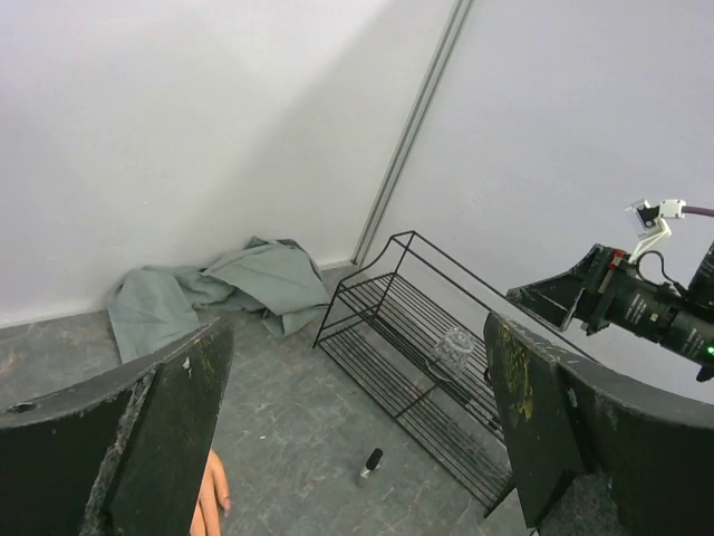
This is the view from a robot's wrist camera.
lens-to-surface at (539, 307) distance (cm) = 49.0
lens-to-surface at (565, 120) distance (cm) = 81.1
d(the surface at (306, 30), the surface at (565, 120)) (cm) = 49.6
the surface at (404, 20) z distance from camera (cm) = 85.9
